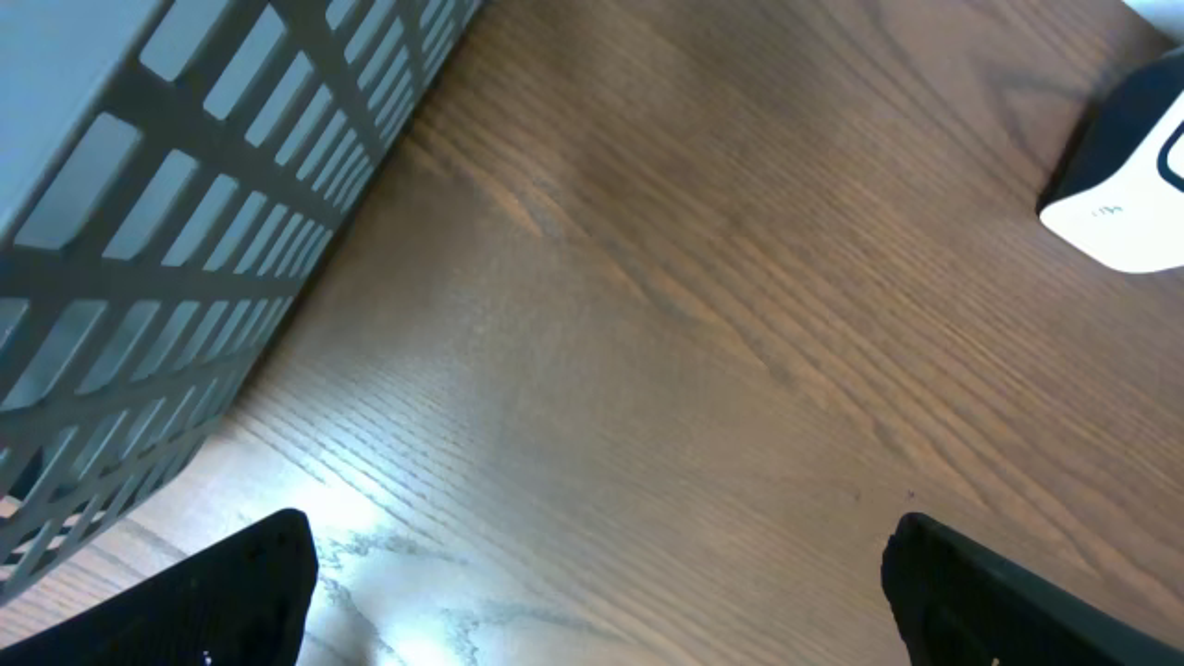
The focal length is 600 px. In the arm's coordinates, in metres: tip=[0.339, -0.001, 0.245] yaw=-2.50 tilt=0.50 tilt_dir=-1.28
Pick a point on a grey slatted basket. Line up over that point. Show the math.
Grey slatted basket: pixel (178, 219)
Where the gripper would land: (511, 396)
Error right in the picture ≈ -0.090 m
Error up in the picture ≈ 0.061 m
Picture right, in the arm's axes = (cos(yaw), sin(yaw)) = (cos(-2.50), sin(-2.50)) = (-0.801, -0.598)
Picture up, in the arm's axes = (-sin(yaw), cos(yaw)) = (0.598, -0.801)
Move = error right * picture right + error up * picture up = -0.090 * (-0.801, -0.598) + 0.061 * (0.598, -0.801) = (0.109, 0.005) m
Goal = tip + move = (0.339, -0.001) + (0.109, 0.005) = (0.448, 0.004) m
Distance to move = sqrt(0.109^2 + 0.005^2) = 0.109 m
Lined up to begin with (within 0.02 m)? 0.109 >= 0.02, so no
